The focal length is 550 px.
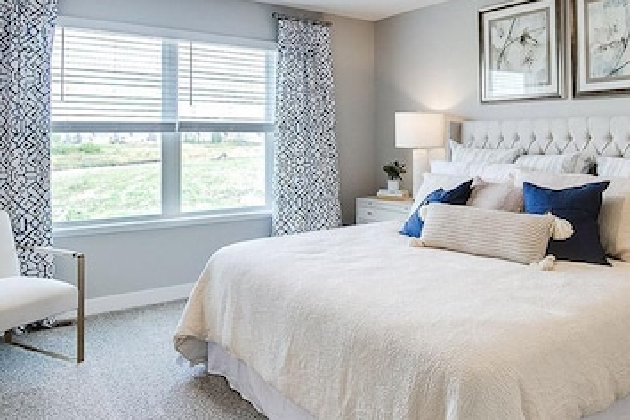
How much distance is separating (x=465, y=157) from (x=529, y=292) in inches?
80.2

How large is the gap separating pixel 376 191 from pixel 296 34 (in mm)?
1716

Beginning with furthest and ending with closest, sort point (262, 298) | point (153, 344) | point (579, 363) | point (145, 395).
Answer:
1. point (153, 344)
2. point (145, 395)
3. point (262, 298)
4. point (579, 363)

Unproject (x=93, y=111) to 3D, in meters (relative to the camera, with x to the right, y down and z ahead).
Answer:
(-1.59, -0.73, 4.21)

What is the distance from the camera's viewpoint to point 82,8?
4028mm

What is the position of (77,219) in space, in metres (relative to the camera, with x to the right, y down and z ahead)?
(-1.70, 0.05, 4.27)

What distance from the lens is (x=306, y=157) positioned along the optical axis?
4.94 metres

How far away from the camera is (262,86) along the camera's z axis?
16.0 ft

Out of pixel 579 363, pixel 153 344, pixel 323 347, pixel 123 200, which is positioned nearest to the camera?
pixel 579 363

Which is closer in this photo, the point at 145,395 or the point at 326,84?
the point at 145,395

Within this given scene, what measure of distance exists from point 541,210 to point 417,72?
252 centimetres

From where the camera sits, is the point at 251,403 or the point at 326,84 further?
the point at 326,84

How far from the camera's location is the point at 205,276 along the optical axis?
3.03 metres

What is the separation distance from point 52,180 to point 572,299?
357 centimetres

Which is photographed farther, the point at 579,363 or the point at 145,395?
the point at 145,395

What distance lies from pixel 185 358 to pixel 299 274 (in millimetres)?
1097

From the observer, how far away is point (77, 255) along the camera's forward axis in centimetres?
332

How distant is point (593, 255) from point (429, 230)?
81 cm

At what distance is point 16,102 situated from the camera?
3.82m

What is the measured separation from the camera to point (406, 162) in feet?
16.8

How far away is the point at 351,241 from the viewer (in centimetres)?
312

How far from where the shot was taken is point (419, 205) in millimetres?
3357

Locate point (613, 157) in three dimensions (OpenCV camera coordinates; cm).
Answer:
(179, -31, 311)
